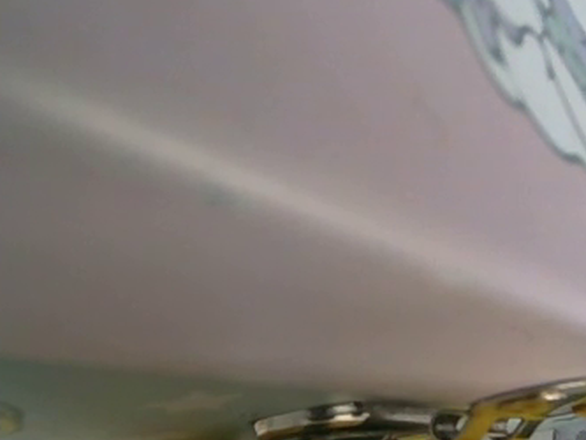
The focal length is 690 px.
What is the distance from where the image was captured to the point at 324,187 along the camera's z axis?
0.041 meters

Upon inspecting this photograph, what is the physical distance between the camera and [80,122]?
0.034m

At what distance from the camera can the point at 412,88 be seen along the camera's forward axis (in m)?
0.050

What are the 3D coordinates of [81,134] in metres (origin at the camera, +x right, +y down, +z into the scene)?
(-0.010, -0.004, 0.034)

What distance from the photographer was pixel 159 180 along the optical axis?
1.44 inches

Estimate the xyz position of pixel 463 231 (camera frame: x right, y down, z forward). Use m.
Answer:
(0.012, 0.001, 0.050)

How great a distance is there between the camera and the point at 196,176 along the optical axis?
37 mm

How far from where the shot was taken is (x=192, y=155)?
0.037m

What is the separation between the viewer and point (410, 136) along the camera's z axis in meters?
0.048

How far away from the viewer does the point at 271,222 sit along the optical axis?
0.132 ft

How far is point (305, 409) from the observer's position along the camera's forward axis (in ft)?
0.246

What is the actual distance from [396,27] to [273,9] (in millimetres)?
12

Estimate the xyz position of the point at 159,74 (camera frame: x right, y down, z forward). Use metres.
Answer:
(-0.007, -0.007, 0.036)
